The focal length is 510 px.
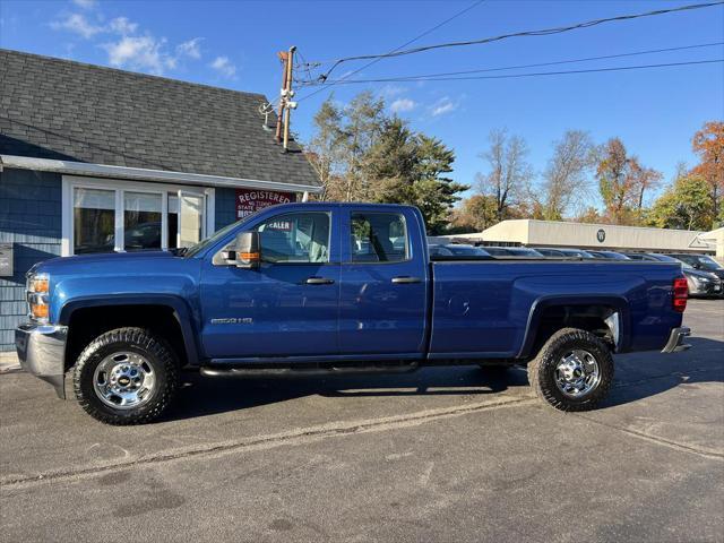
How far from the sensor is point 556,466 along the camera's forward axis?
3.95 metres

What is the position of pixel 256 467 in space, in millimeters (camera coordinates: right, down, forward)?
(-788, 1462, 3795)

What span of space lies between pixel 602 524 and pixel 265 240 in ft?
11.3

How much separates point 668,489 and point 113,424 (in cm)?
447

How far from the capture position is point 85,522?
9.95 ft

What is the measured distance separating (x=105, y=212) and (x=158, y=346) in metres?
4.71

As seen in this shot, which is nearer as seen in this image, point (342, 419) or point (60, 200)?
point (342, 419)

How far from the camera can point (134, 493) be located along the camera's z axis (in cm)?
337

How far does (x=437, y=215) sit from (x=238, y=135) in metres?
42.6

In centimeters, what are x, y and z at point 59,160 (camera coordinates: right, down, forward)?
(-448, -165, 754)

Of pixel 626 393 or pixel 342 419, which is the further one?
pixel 626 393

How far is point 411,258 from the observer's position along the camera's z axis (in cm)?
493

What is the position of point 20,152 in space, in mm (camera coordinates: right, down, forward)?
(-4944, -1730, 7387)

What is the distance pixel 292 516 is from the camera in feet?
10.3

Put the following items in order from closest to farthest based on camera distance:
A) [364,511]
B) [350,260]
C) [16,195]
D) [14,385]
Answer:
[364,511] < [350,260] < [14,385] < [16,195]

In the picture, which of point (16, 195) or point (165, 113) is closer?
point (16, 195)

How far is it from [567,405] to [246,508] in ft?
11.4

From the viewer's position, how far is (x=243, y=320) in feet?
15.0

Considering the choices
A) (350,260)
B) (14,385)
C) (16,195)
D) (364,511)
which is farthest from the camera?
(16,195)

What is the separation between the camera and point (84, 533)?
2.92m

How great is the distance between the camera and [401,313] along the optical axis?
483 cm

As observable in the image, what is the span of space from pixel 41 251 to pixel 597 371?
25.6ft

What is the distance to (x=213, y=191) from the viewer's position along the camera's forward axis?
891 centimetres
